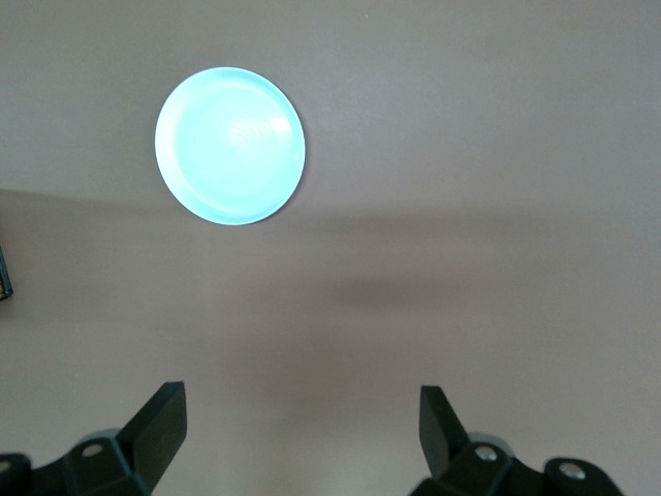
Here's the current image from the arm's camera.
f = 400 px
From the end effector fingertips to the plate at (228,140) it is 40 cm.
